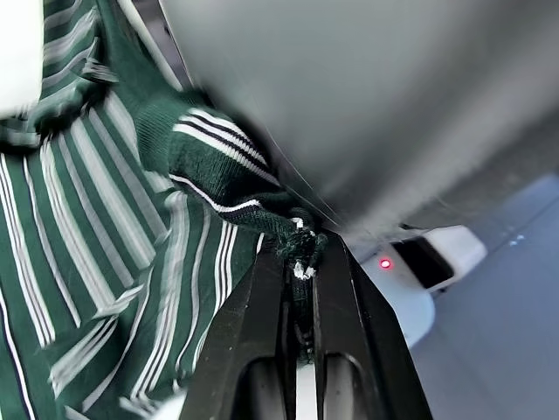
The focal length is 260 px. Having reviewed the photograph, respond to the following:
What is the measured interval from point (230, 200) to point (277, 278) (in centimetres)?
2.9

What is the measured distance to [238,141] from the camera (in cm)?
8.4

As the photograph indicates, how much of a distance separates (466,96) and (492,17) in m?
0.018

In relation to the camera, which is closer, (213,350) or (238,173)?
(213,350)

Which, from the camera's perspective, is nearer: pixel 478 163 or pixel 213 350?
pixel 213 350

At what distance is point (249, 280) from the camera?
71 mm

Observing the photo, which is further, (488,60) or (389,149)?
(389,149)

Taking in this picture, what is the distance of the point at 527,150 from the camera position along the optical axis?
7.2 cm

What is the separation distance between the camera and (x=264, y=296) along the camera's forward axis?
6.5 centimetres

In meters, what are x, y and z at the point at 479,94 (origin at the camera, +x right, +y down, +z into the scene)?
(0.047, -0.032, 0.066)

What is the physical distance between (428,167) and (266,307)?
2.63 inches

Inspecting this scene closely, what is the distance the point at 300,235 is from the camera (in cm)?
7.6

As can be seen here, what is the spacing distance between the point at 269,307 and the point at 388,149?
0.204 feet

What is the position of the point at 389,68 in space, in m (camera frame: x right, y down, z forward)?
(0.028, -0.043, 0.074)

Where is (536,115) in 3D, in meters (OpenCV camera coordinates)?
(0.061, -0.027, 0.064)

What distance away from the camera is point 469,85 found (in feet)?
0.215

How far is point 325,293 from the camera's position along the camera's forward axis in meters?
0.064

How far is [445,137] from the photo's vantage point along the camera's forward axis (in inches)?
3.01

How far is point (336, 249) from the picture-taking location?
79 millimetres

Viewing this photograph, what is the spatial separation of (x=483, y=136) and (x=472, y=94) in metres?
0.012

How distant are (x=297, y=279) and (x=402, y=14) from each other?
68 mm
